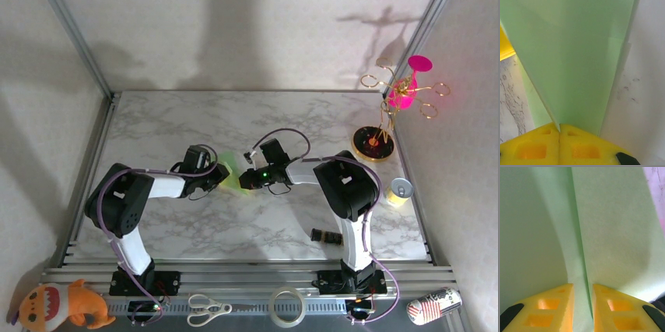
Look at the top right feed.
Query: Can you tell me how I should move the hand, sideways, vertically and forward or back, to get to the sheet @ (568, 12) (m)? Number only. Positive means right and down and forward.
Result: (0.004, -0.055, 0.027)
